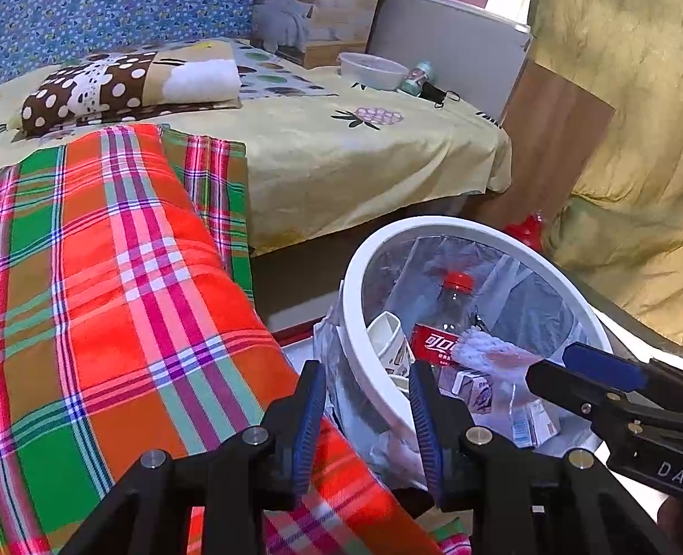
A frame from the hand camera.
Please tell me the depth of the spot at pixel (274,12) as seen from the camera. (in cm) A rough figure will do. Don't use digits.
ninety-six centimetres
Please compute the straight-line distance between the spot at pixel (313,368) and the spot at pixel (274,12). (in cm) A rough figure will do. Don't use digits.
one hundred thirty-one centimetres
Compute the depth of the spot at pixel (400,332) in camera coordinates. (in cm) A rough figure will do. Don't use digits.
twenty-five centimetres
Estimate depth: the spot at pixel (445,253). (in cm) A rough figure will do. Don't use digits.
thirty-three centimetres
